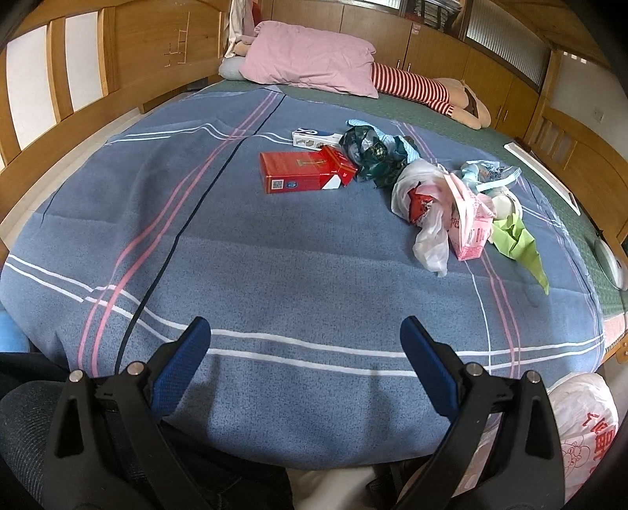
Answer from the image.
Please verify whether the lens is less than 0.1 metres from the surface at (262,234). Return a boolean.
False
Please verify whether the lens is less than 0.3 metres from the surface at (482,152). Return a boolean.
False
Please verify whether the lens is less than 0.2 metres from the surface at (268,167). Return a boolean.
False
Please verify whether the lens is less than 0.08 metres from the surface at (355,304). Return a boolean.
False
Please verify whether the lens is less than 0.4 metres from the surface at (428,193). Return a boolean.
True
